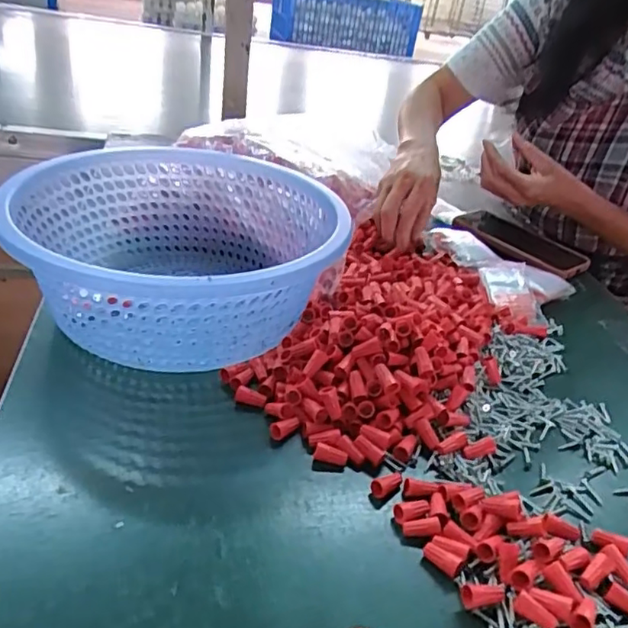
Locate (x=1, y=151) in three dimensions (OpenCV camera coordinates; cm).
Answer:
(-57.1, -29.6, 110.6)

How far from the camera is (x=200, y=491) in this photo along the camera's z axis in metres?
0.370

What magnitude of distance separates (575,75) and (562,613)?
29.07 inches

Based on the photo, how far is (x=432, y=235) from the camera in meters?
0.726

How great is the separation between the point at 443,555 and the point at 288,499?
0.325 ft

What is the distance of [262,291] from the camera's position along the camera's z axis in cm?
41.4

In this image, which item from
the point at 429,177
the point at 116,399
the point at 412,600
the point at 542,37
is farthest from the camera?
the point at 542,37

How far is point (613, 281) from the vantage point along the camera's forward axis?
2.967 ft

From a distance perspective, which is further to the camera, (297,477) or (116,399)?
(116,399)

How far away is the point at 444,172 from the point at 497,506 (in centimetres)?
75.5

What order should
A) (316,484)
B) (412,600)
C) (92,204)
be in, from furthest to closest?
(92,204)
(316,484)
(412,600)

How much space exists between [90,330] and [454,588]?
1.006 ft

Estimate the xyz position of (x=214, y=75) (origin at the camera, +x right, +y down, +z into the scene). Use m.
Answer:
(-0.445, -1.059, 2.694)

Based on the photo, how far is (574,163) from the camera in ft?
2.785

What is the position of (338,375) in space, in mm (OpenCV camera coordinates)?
(18, 46, 446)

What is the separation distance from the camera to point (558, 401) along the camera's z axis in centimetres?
47.8

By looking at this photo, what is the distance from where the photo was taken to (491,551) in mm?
339

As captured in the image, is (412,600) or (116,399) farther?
(116,399)

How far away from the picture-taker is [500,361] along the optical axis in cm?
51.4

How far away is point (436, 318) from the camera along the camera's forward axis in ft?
1.634

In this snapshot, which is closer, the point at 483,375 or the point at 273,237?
the point at 483,375

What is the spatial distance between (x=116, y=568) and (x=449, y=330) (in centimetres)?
30.5

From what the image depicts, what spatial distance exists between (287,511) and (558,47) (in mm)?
748
